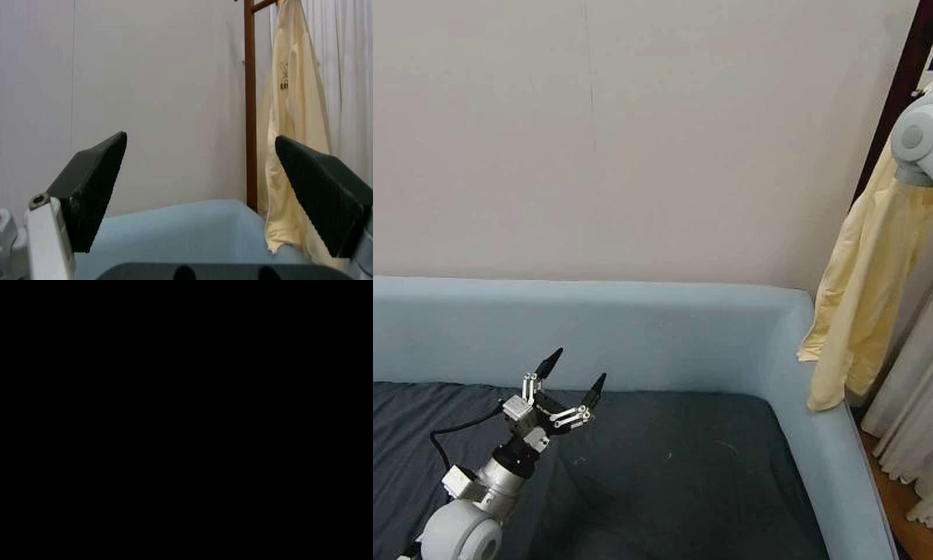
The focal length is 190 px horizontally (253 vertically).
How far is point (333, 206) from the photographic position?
83 millimetres

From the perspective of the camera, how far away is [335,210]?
0.082 metres

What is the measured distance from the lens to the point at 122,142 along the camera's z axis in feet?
0.387

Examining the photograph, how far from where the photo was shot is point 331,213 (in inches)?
3.31

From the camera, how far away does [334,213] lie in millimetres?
83

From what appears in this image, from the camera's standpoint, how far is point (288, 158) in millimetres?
115

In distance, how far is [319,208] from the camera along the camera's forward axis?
0.301 feet

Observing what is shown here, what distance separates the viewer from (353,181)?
82 mm

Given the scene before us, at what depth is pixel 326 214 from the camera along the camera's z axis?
3.45 inches
